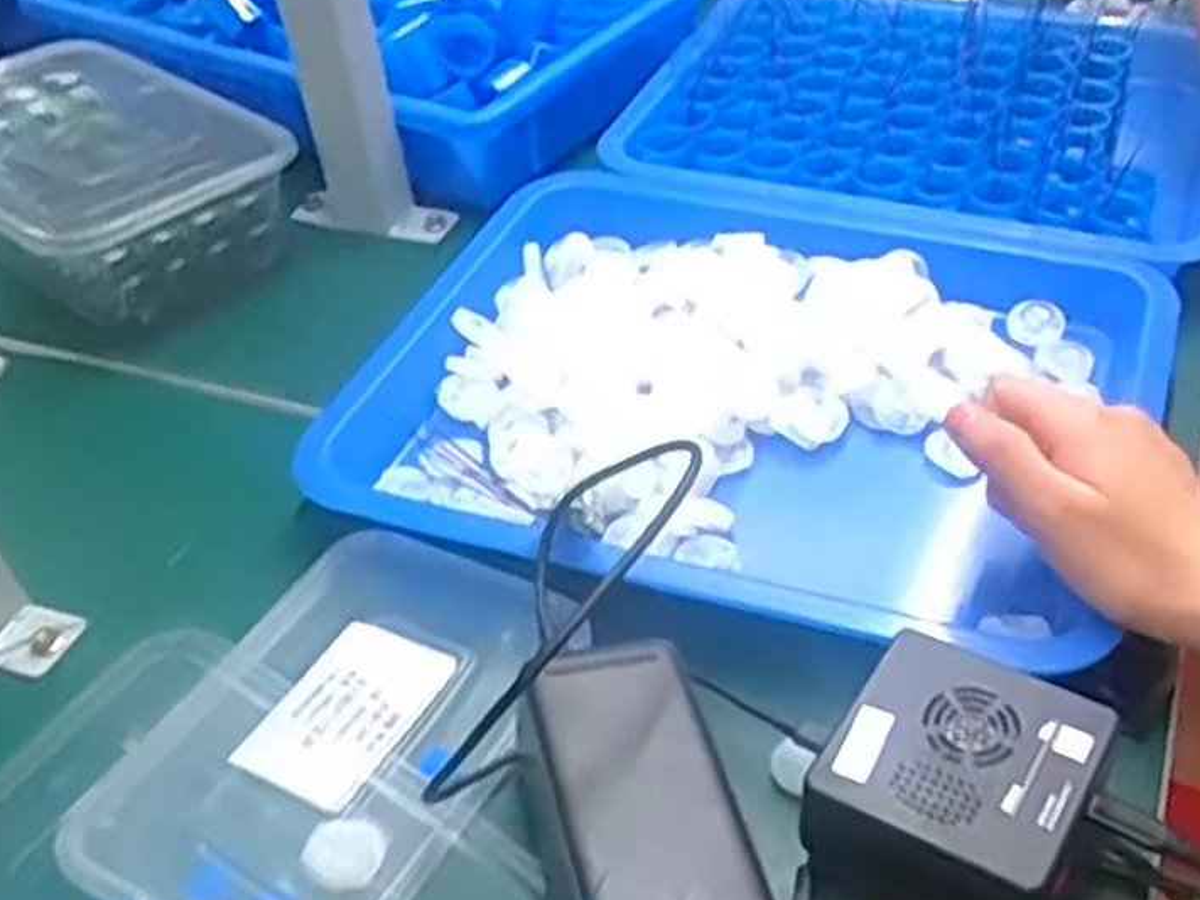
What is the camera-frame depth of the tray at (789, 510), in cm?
57.1
